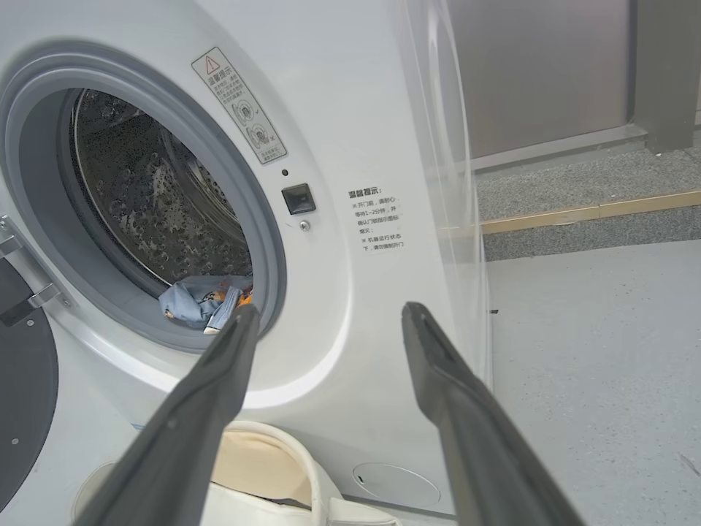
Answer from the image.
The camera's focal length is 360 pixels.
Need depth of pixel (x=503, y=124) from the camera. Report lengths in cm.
107.1
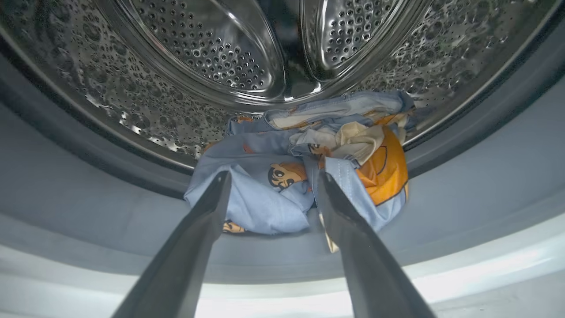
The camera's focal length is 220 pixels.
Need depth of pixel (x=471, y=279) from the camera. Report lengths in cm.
17.8
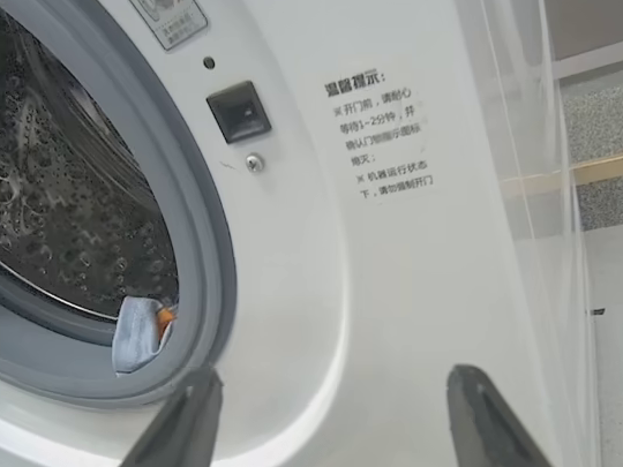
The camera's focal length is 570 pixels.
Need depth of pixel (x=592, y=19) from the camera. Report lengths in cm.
102.9
